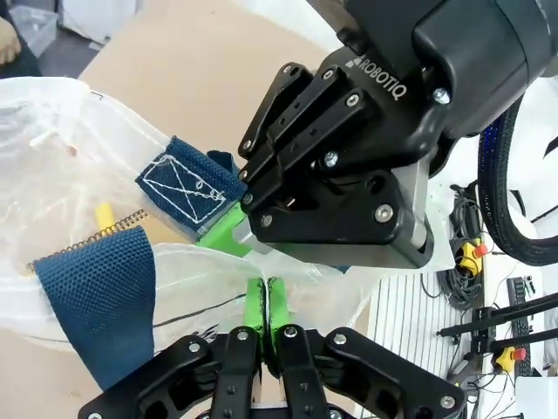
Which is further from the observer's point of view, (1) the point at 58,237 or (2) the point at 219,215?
(1) the point at 58,237

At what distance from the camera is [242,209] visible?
5.70 inches

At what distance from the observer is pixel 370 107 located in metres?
0.11

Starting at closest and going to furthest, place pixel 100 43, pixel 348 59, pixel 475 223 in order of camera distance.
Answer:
pixel 348 59 < pixel 475 223 < pixel 100 43

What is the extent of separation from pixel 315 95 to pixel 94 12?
1797 mm

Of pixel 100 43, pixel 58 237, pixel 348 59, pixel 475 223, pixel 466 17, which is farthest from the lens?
pixel 100 43

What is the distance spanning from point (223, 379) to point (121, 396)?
0.03m

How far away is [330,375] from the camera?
3.92 inches

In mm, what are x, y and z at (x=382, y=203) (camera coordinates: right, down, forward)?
(34, -3, 98)

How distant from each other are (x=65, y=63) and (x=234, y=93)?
1467 millimetres

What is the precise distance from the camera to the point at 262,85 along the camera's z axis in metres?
0.57

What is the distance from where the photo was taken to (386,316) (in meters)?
0.68

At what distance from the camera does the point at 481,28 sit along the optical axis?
0.08m

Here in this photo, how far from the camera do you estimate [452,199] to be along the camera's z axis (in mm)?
761

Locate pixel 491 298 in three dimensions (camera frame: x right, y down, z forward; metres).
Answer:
(0.659, 0.264, 0.799)

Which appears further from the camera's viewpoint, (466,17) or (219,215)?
(219,215)

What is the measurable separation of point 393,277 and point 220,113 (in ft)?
1.81

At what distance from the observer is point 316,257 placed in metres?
0.13

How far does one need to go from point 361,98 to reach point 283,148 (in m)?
0.04

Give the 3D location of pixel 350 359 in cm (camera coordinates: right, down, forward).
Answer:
(2.3, 4.7, 9.2)

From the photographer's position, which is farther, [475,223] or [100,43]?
[100,43]

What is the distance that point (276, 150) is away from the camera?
141 millimetres
